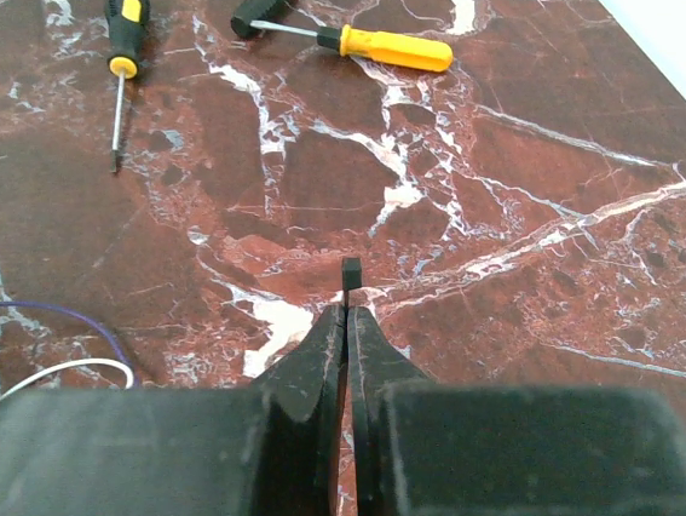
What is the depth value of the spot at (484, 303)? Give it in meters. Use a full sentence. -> Seen from the camera, the spot at (484, 303) lies at a depth of 0.221 m.
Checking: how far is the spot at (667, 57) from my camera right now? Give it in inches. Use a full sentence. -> Measured from the camera, the spot at (667, 57) is 13.4 in away.
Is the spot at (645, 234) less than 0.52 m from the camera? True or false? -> True.
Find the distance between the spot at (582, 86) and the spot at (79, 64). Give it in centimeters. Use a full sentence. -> The segment joining the spot at (582, 86) and the spot at (79, 64) has a length of 32.6 cm.
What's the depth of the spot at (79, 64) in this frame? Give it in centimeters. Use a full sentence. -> Seen from the camera, the spot at (79, 64) lies at a depth of 29.3 cm.
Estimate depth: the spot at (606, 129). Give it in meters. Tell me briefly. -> The spot at (606, 129) is at a depth of 0.293 m.
